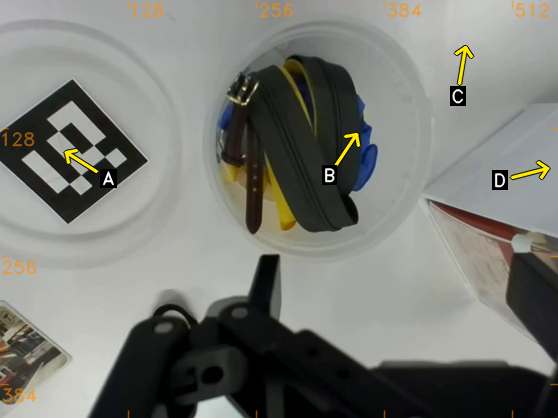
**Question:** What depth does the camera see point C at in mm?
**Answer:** 296

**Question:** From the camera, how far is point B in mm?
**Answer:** 224

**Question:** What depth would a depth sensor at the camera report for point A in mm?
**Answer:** 252

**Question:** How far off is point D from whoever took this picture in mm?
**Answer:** 242

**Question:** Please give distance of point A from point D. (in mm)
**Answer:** 279

